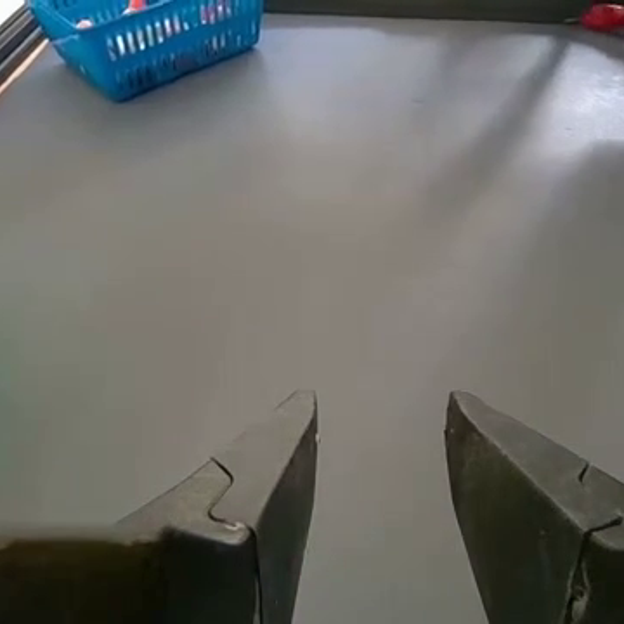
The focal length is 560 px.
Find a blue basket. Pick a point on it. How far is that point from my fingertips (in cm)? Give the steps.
Where the fingertips would meet: pixel (386, 416), depth ≈ 11.0 cm
Blue basket: pixel (139, 49), depth ≈ 37.2 cm
Forward = object depth − fingertip depth = 37.2 − 11.0 = 26.2 cm
Right of the fingertips ≈ -14.0 cm
Down from the fingertips ≈ -19.8 cm
Distance = √(forward² + right² + down²) = √(26.2² + (-14.0)² + (-19.8)²) = 35.7 cm
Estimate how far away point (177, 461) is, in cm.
22.0
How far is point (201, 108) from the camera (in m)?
0.38
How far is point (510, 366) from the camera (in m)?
0.24
